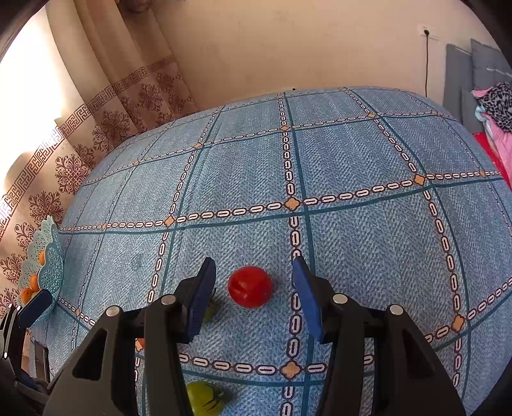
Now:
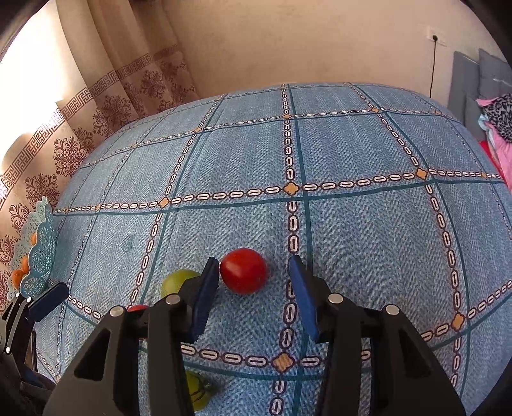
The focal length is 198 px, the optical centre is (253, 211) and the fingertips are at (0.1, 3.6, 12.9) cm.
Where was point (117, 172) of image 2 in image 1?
[120, 190]
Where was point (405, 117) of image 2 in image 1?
[402, 121]
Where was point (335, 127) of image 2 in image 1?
[333, 137]
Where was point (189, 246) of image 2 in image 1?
[197, 264]
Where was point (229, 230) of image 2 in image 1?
[234, 248]
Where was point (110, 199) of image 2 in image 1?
[115, 218]
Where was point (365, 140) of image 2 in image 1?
[363, 149]
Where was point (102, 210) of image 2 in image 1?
[109, 229]
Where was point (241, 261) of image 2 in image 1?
[247, 277]
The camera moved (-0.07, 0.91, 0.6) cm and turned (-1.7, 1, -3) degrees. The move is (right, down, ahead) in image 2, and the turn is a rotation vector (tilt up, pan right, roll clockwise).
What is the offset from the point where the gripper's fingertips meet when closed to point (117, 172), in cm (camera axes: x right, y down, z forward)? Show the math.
Same point in image 1: (120, 190)
Lens distortion: too large to triangulate
Estimated depth ≈ 24.7 cm
Right of the camera ≈ -21.0 cm
Down from the camera ≈ -6.0 cm
Offset = (right, down, depth) - fingertips = (-21.0, -6.0, 24.7) - (0.1, 3.6, 12.9) = (-21.1, -9.6, 11.8) cm
If I closed now, would that point be between the fingertips? no
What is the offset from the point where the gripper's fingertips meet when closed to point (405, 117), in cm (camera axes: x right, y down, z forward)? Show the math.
Same point in image 1: (402, 121)
Lens distortion: too large to triangulate
Estimated depth ≈ 18.4 cm
Right of the camera ≈ 20.4 cm
Down from the camera ≈ -12.6 cm
Offset = (right, down, depth) - fingertips = (20.4, -12.6, 18.4) - (0.1, 3.6, 12.9) = (20.3, -16.2, 5.5) cm
If I closed now, would that point be between the fingertips? no
